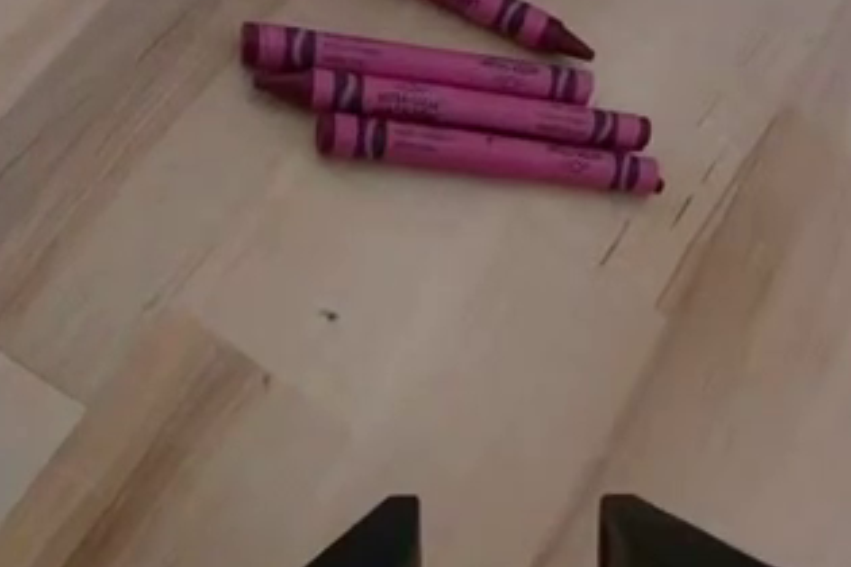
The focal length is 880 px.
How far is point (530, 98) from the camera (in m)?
0.201
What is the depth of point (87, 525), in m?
0.162
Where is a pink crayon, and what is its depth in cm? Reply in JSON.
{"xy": [325, 90], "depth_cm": 18.3}
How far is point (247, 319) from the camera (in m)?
0.177
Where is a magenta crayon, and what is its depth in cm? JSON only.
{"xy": [357, 139], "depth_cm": 18.5}
